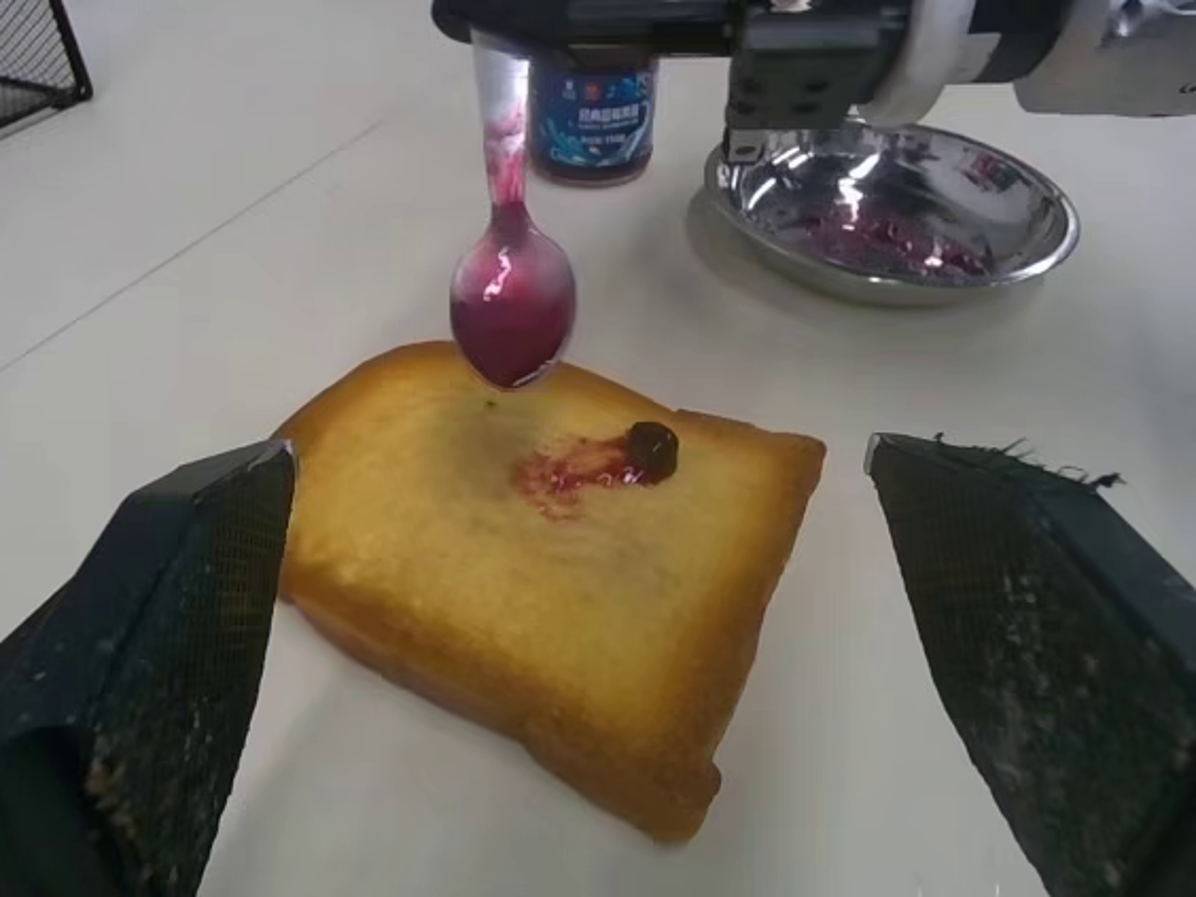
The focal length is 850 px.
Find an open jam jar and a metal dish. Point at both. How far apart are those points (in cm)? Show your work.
Open jam jar: pixel (596, 104), depth ≈ 34.5 cm
Metal dish: pixel (893, 202), depth ≈ 34.8 cm
Difference across the image ≈ 13.0 cm
Depth difference = 34.8 - 34.5 = 0.3 cm
Distance = sqrt(difference across the image^2 + depth difference^2) = sqrt(13.0^2 + 0.3^2) = 13.0 cm
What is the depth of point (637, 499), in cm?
21.0
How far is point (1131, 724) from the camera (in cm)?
6.0
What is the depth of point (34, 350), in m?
0.294
